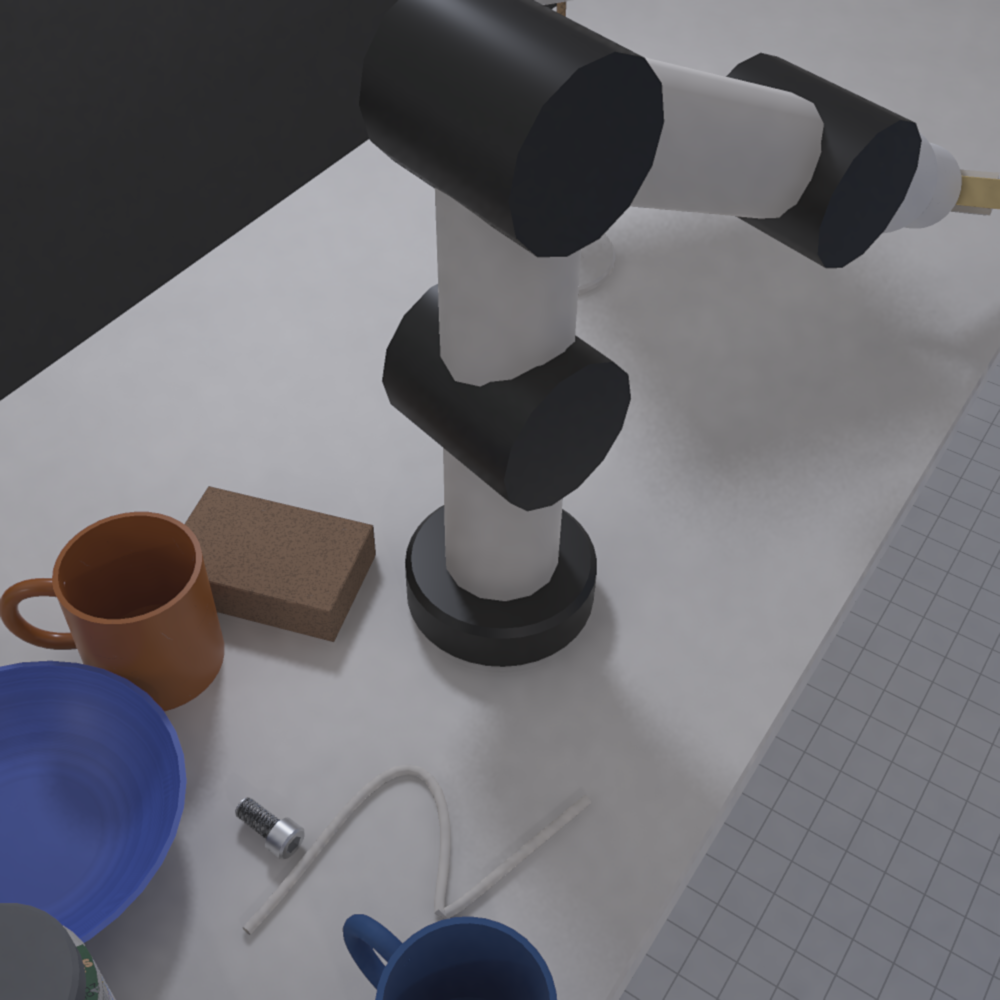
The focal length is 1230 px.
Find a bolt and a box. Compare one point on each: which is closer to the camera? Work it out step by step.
Bolt: at (271, 828), depth: about 62.1 cm
Box: at (281, 561), depth: about 71.9 cm
Comparison: 62.1 < 71.9
Closer to the camera: bolt
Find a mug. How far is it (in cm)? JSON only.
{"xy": [449, 961], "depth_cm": 54.2}
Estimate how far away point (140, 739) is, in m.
0.644
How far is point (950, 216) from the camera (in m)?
1.023
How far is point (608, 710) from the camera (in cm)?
68.8
